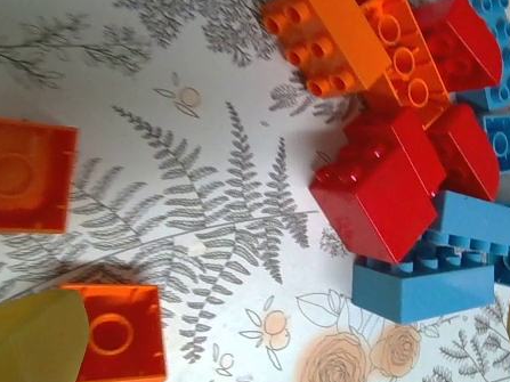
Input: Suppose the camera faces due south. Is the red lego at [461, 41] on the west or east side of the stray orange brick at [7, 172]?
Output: west
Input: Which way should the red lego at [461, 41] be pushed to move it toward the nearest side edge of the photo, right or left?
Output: right
